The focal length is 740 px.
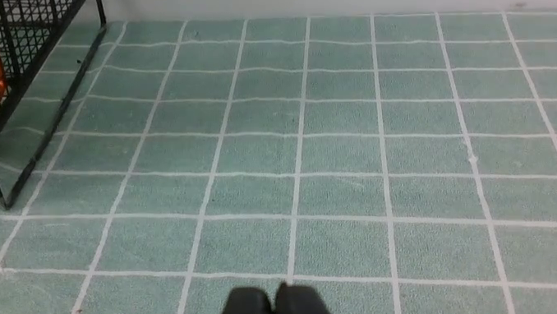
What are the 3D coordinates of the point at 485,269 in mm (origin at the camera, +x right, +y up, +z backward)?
(95, -51, -350)

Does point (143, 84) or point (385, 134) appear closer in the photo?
point (385, 134)

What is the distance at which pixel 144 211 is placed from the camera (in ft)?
1.27

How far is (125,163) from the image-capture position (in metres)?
0.42

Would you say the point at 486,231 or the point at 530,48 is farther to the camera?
the point at 530,48

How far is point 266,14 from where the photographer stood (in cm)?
57.9

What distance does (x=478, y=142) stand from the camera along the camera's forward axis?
431 millimetres

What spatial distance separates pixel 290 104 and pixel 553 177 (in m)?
0.16

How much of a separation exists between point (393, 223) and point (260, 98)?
14.2 cm

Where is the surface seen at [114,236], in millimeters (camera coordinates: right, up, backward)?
(-83, -40, -372)

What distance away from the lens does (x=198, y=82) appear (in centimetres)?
49.9

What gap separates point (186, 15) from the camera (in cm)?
58.1

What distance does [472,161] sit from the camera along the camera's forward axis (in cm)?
41.7

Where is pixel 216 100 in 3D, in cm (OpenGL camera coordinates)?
(-4.0, 3.6, -47.8)

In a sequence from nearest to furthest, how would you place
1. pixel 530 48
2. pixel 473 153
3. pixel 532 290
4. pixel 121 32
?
pixel 532 290, pixel 473 153, pixel 530 48, pixel 121 32

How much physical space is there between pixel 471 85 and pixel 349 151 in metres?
0.11

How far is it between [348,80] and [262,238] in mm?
163

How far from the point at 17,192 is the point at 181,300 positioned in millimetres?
128

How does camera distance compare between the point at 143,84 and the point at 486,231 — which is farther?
the point at 143,84

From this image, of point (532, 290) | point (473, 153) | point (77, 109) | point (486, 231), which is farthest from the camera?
point (77, 109)

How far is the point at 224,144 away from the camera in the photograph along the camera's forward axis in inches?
17.24

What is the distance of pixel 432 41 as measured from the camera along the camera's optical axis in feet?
1.75

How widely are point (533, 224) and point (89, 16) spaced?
368 millimetres
